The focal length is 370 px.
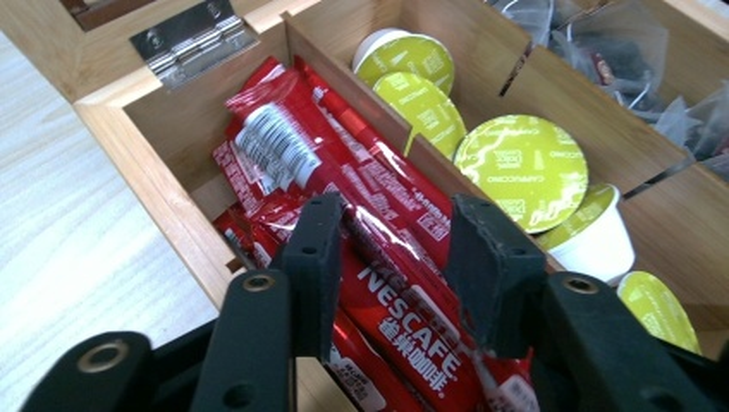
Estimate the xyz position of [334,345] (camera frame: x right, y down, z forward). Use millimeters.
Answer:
(-8, 37, 98)

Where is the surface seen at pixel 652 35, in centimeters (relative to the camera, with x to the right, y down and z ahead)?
(12.9, -7.7, 16.6)

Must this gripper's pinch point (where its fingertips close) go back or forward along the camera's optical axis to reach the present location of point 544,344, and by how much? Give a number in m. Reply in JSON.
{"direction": "back", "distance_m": 0.046}

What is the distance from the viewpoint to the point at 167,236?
10.7 cm

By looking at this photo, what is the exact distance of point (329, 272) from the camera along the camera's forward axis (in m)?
0.07

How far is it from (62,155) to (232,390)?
8.37 inches

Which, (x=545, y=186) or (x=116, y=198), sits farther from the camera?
(x=116, y=198)

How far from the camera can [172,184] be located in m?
0.11

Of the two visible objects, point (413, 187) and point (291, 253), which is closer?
point (291, 253)

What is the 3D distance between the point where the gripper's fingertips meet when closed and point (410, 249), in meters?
0.007

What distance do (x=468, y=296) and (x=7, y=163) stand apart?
23.8 cm

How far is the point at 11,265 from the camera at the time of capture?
0.564 feet

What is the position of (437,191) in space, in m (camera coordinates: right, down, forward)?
(0.025, -0.005, 0.128)

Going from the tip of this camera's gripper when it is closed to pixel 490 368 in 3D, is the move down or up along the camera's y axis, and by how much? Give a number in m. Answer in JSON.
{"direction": "down", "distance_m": 0.036}

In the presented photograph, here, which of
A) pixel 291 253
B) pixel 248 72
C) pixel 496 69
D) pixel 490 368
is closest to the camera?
pixel 291 253

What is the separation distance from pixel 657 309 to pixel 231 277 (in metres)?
0.15

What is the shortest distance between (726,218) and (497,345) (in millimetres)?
120

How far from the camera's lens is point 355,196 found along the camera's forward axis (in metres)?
0.12

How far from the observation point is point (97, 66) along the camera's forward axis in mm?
123

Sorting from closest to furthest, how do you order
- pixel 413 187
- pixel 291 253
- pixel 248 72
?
pixel 291 253
pixel 413 187
pixel 248 72

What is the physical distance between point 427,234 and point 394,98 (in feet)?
0.24

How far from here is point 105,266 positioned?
0.17 m

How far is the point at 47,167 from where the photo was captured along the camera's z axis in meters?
0.19

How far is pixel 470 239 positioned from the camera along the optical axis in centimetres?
8.4

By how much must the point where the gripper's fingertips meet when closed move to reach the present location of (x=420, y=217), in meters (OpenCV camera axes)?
(0.009, -0.004, 0.008)

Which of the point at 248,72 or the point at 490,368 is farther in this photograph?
the point at 248,72

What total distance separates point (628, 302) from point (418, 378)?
86mm
